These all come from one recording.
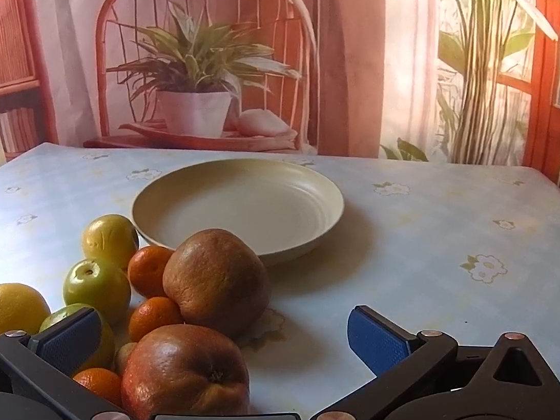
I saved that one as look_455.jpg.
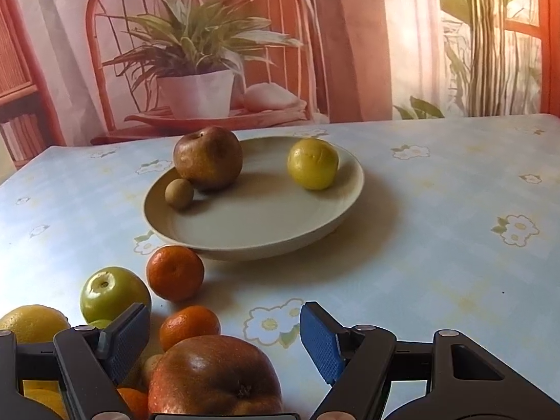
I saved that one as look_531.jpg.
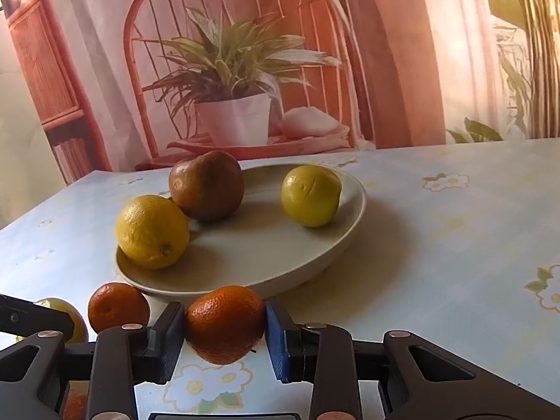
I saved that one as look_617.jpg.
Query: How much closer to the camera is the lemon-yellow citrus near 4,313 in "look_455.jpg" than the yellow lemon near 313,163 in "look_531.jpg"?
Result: 5 inches
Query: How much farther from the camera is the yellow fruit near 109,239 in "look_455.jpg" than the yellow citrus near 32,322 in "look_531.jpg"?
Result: 3 inches
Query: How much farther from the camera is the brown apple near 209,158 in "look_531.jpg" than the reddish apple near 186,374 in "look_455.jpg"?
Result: 8 inches
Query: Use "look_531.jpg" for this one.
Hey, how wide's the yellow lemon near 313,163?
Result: 2 inches
